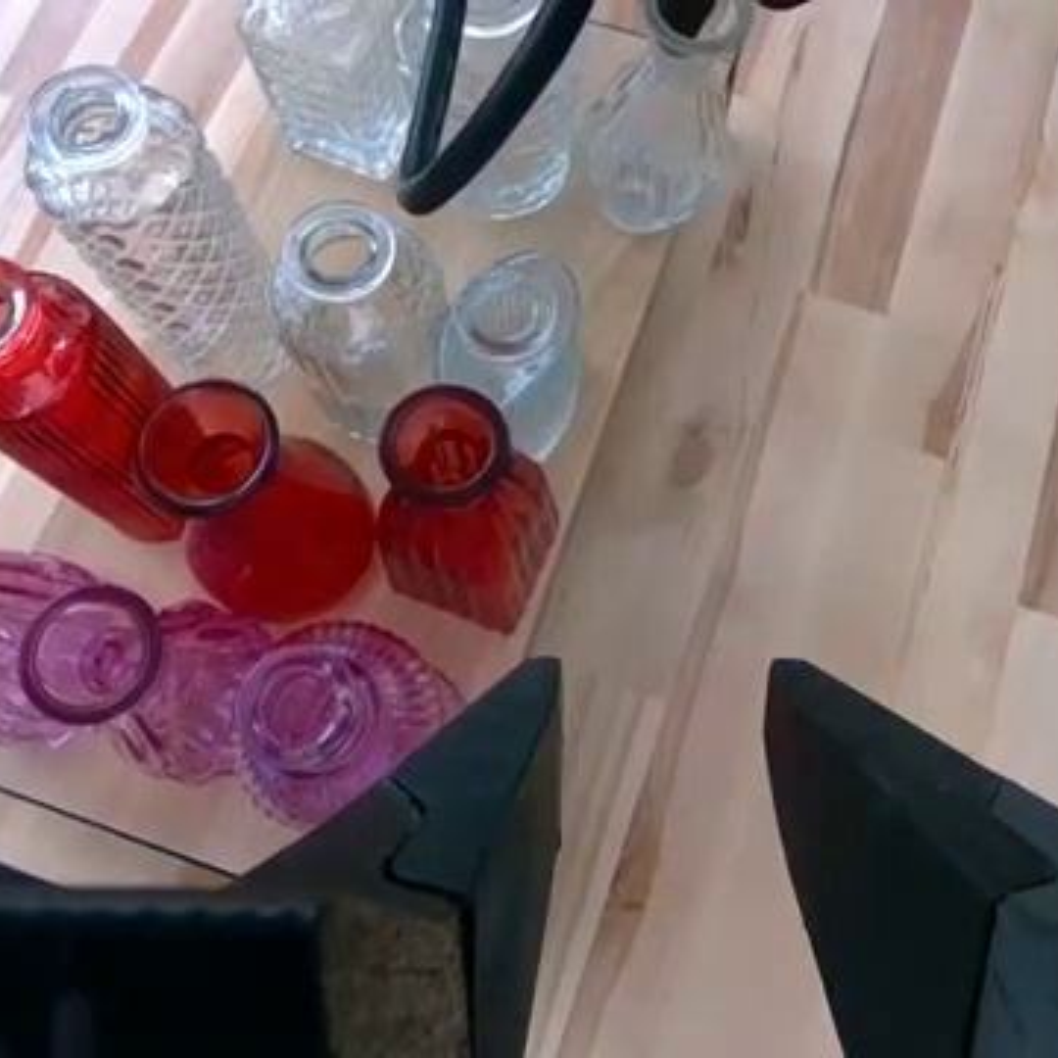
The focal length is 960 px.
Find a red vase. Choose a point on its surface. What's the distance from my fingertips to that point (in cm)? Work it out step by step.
Where the fingertips would meet: pixel (679, 703), depth ≈ 11.0 cm
Red vase: pixel (268, 495), depth ≈ 29.5 cm
Ahead = object depth - fingertip depth = 29.5 - 11.0 = 18.5 cm
Right of the fingertips ≈ -11.0 cm
Down from the fingertips ≈ -3.2 cm
Straight-line distance = √(ahead² + right² + down²) = √(18.5² + (-11.0)² + (-3.2)²) = 21.8 cm
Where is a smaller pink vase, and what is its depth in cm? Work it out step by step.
Position in the image: (345, 700)
Edge pixels: (248, 780), (406, 644)
Size in pixels = √((406 - 248)² + (780 - 644)²) = 208 px
True size ≈ 5.5 cm
Distance = focal length × true size / size in pixels = 960 × 5.5 / 208 = 25.4 cm
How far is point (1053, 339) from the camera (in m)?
0.456
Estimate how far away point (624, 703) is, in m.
0.402
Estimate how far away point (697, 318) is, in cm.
45.6
